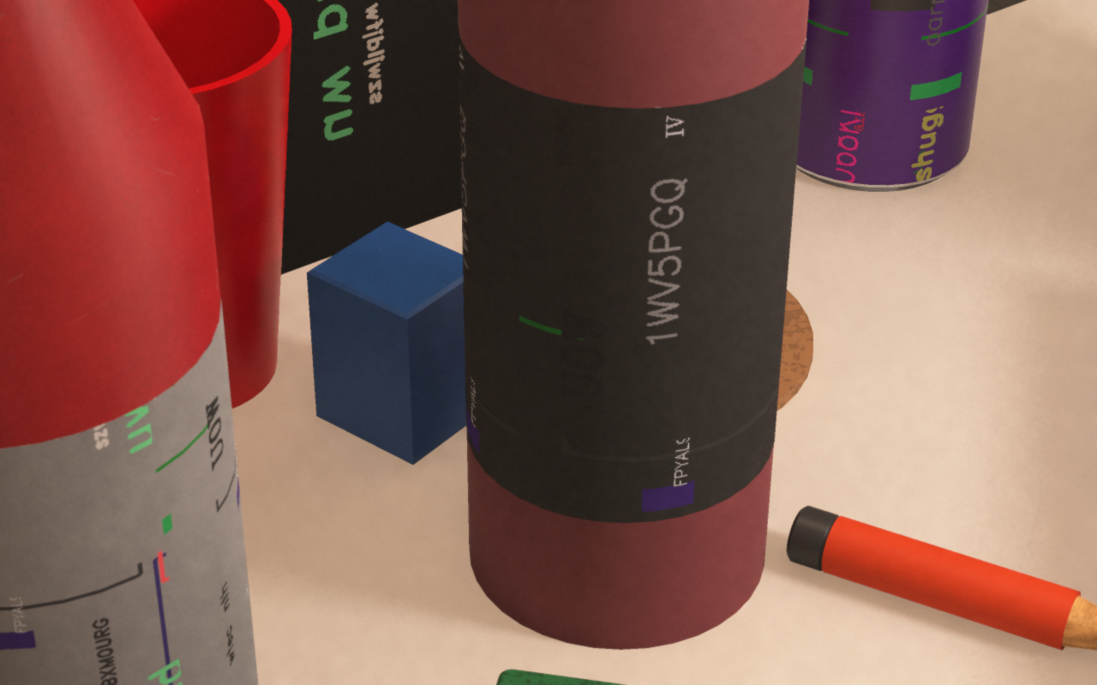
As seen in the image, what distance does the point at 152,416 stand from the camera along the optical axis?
0.376m

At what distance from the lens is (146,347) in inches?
14.49

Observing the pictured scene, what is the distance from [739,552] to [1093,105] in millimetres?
296

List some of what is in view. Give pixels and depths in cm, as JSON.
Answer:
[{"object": "block", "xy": [390, 341], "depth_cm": 58.2}]

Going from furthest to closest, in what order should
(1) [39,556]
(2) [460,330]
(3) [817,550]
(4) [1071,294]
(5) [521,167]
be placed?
(4) [1071,294]
(2) [460,330]
(3) [817,550]
(5) [521,167]
(1) [39,556]

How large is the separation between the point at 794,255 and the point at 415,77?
0.424 meters

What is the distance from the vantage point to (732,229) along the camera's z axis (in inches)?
18.97

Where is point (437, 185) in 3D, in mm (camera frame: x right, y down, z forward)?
(-56, -79, 1118)

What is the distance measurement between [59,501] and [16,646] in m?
0.032

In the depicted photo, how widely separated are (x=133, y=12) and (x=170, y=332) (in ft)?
0.174

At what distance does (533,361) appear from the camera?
1.646 ft

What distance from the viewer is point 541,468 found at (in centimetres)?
51.8

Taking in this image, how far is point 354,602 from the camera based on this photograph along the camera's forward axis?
557 mm

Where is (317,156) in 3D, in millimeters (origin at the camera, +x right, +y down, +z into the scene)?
(-110, -89, 1063)

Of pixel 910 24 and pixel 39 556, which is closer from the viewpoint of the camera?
pixel 39 556

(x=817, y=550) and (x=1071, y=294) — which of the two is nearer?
(x=817, y=550)

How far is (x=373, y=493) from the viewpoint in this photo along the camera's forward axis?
59.2cm

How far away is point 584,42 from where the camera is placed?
45.0 centimetres
